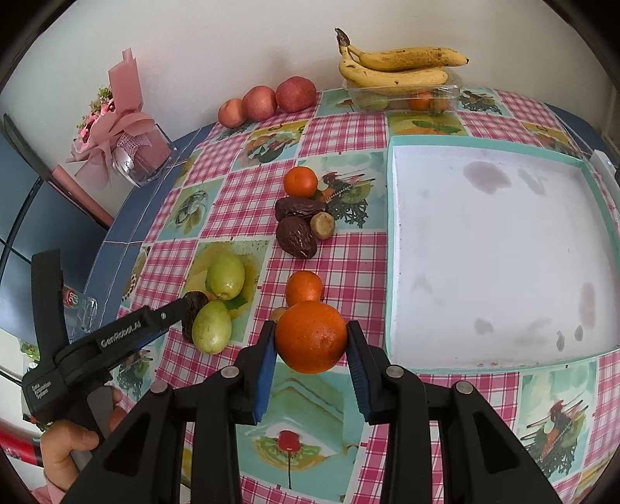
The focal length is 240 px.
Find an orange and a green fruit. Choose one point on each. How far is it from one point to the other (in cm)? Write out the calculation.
Orange: pixel (310, 331), depth ≈ 10.2 cm
Green fruit: pixel (227, 271), depth ≈ 22.3 cm
Offset in the image plane ≈ 8.4 cm
Depth offset = 22.3 − 10.2 = 12.1 cm
Distance = √(offset in the image plane² + depth offset²) = √(8.4² + 12.1²) = 14.7 cm
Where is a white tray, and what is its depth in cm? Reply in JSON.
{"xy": [502, 263], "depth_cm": 16.1}
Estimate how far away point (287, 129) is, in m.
0.362
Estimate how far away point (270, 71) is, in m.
0.393
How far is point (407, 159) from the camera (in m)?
0.241
